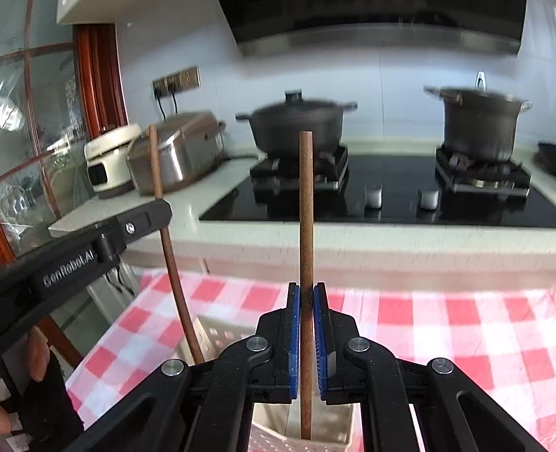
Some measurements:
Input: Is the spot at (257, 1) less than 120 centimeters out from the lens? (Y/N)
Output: Y
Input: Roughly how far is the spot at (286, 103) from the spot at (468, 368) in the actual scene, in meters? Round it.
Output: about 0.63 meters
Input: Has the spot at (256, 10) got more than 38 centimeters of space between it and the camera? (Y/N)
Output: Y
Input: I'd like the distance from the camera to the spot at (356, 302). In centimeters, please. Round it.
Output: about 41 centimeters
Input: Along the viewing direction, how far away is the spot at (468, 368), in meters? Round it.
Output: about 0.25 meters
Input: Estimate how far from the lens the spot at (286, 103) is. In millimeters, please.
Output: about 589 millimeters
